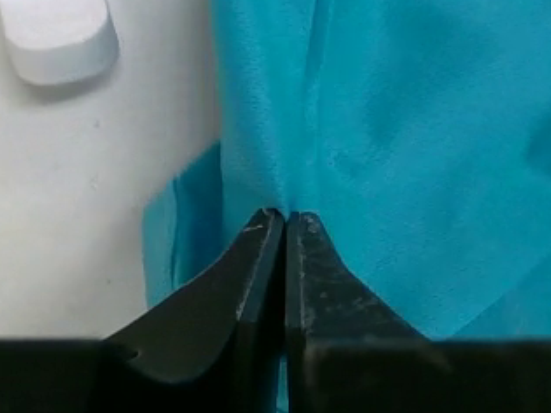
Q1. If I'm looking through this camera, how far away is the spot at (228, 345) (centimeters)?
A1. About 7.9 centimeters from the camera.

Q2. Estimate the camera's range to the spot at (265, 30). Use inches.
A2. Roughly 6.7 inches from the viewpoint.

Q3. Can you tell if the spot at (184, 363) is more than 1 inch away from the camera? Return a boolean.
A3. true

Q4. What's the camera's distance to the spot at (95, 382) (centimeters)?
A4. Depth: 4.1 centimeters.

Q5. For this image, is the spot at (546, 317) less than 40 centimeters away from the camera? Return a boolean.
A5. true

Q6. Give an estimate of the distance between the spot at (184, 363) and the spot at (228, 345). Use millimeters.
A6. Roughly 9 millimeters in a straight line.

